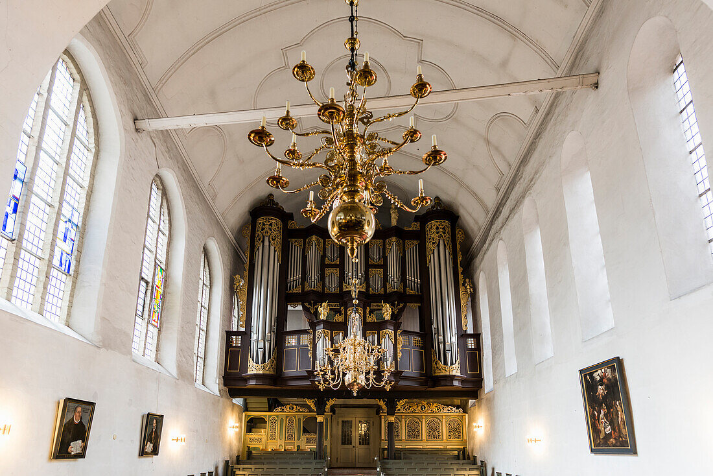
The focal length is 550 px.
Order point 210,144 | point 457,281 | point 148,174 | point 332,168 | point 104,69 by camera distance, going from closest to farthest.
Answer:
point 332,168 → point 104,69 → point 148,174 → point 210,144 → point 457,281

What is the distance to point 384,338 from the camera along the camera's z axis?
15734mm

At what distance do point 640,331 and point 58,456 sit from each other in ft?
26.3

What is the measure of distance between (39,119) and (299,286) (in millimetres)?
10396

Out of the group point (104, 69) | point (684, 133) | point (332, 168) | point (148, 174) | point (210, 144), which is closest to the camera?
point (332, 168)

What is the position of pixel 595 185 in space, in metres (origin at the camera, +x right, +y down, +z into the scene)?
(3.75, -0.82, 8.57)

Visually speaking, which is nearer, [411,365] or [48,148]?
[48,148]

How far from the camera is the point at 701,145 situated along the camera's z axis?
6.89 metres

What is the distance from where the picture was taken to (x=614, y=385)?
25.5ft

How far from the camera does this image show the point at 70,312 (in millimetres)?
8633

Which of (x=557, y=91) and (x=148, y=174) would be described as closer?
(x=557, y=91)

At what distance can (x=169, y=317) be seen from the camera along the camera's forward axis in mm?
12570

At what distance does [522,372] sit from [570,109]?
5.99 m

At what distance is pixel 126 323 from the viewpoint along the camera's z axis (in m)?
9.92

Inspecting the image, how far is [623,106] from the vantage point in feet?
25.1

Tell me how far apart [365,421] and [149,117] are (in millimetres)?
12920

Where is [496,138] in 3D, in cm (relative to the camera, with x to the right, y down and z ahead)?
(337, -239, 1312)

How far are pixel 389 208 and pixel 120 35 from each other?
41.5 feet

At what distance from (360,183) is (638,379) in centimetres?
477

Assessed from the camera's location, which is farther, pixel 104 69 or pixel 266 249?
pixel 266 249

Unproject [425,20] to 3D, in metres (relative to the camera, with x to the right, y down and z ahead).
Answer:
(1.44, -4.52, 11.35)

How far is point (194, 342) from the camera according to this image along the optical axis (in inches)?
552

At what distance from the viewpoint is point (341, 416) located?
19.2 meters
